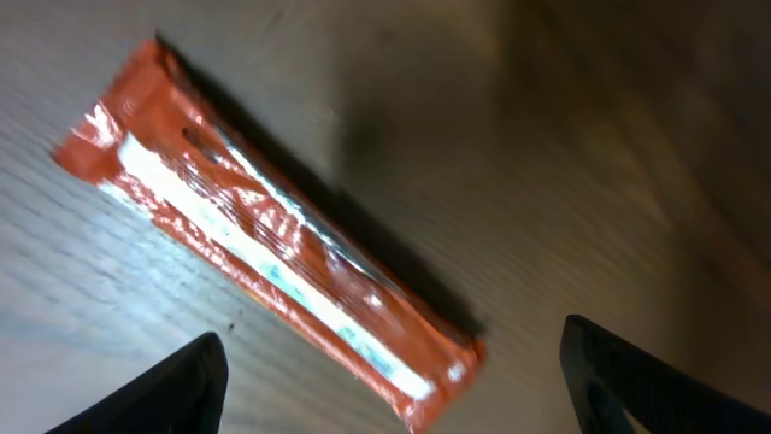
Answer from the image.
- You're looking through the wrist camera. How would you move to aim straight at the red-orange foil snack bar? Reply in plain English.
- Approximately 7.0 cm to the left and 4.0 cm up.
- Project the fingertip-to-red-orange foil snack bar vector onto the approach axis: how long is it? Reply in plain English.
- Roughly 4.5 cm.
